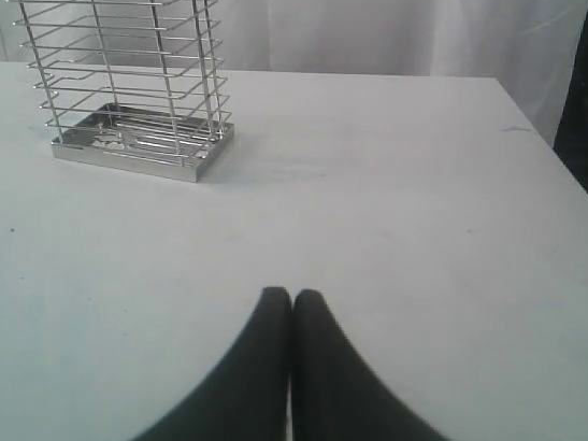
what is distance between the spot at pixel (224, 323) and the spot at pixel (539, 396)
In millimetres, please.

~172 mm

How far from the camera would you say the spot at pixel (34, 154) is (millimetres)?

~481 mm

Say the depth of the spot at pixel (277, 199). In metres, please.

~0.422 m

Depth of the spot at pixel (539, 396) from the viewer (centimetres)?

~27.8 cm

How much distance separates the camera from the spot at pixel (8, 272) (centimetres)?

~35.3 cm

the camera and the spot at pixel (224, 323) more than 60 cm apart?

Nope

